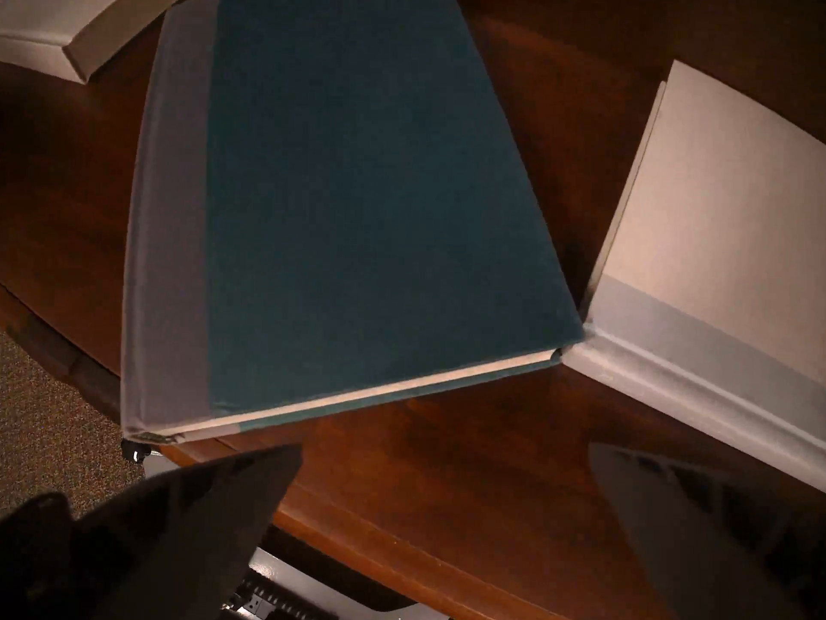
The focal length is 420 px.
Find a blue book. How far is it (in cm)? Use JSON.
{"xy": [340, 244], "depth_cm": 14.9}
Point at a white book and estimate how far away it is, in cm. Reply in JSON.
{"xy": [768, 300], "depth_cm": 16.5}
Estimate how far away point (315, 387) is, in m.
0.132
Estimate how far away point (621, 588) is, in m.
0.147
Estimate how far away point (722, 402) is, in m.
0.150
